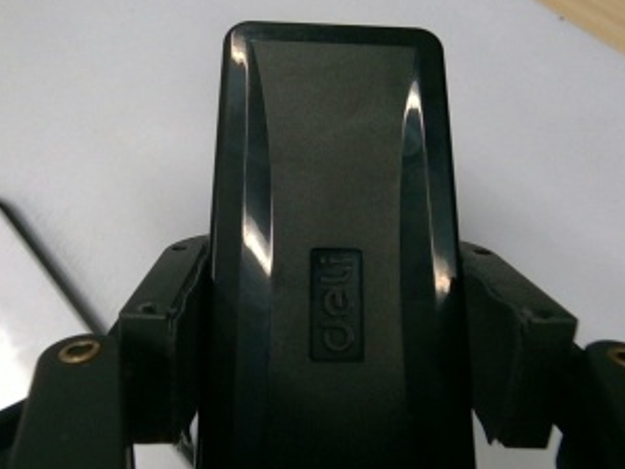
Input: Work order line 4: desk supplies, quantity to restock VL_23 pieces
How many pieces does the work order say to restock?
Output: VL_23 pieces
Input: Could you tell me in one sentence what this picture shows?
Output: A black, round-cornered block with the word "deli" moulded into it sits between two dark gripper fingers above a pale surface.
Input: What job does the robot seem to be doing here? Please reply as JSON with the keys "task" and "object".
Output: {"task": "gripping or positioning an object", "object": "black block marked deli"}
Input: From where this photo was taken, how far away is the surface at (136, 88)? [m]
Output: 0.202
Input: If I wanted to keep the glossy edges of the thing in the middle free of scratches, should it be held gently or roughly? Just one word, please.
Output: Gently
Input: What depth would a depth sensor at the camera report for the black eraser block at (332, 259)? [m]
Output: 0.077
